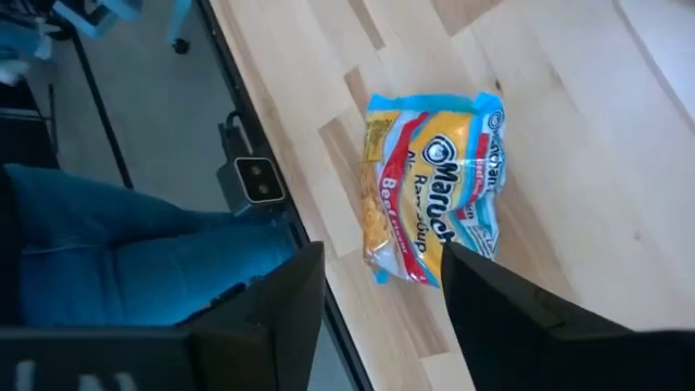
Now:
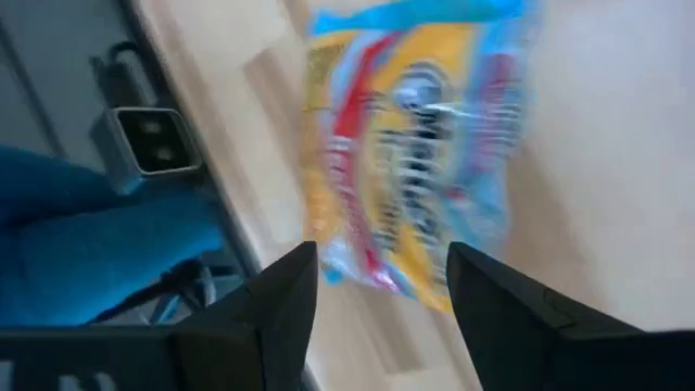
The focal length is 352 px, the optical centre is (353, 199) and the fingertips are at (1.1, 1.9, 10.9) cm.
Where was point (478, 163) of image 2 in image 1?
[476, 196]
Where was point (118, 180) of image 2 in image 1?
[235, 206]
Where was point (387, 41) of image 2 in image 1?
[418, 120]
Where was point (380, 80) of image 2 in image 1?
[414, 145]
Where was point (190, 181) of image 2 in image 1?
[277, 209]
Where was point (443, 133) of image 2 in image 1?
[453, 177]
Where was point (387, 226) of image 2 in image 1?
[419, 237]
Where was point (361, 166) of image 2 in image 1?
[402, 197]
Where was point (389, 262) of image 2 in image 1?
[421, 263]
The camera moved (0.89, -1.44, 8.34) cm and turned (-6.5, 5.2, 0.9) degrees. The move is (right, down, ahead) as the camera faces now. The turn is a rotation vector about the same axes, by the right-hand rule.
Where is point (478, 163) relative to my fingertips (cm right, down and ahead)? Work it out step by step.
Match in image 1: (476, 196)
Lens distortion: small
Corrected for the turn = (476, 196) rotated by (6.5, -5.2, -0.9) degrees = (442, 155)
Parallax in x = 442 − 478 = -36 px
Pixels from centre = 442 − 353 = 89 px
Depth = (focal length × move right − pixels from centre × move ahead) ÷ parallax = (352 × 0.89 − 89 × 8.34) ÷ (-36) = (313.28 − 742.26) ÷ (-36) = -428.98 ÷ (-36) = 11.9 cm
Right of the camera = (x − centre x) × depth ÷ focal length = (478 − 353) × 11.9 ÷ 352 = 4.2 cm
Down from the camera = (y − centre y) × depth ÷ focal length = (163 − 199) × 11.9 ÷ 352 = -1.2 cm
From the fingertips = (right, down, depth) − fingertips = (4.2, -1.2, 11.9) − (1.1, 1.9, 10.9) = (3.1, -3.1, 1.0) cm
Would closing now pinch that exact spot? no
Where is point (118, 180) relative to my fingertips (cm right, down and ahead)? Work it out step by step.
Match in image 1: (235, 206)
Lens distortion: small
Corrected for the turn = (235, 206) rotated by (6.5, -5.2, -0.9) degrees = (197, 168)
Parallax in x = 197 − 118 = 79 px
Pixels from centre = 197 − 353 = -156 px
Depth = (focal length × move right − pixels from centre × move ahead) ÷ parallax = (352 × 0.89 − (-156) × 8.34) ÷ 79 = (313.28 − (-1301.04)) ÷ 79 = 1614.32 ÷ 79 = 20.4 cm
Right of the camera ≈ -13.8 cm
Down from the camera ≈ -1.1 cm
From the fingertips = (right, down, depth) − fingertips = (-13.8, -1.1, 20.4) − (1.1, 1.9, 10.9) = (-14.9, -3.0, 9.5) cm
Would closing now pinch that exact spot? no
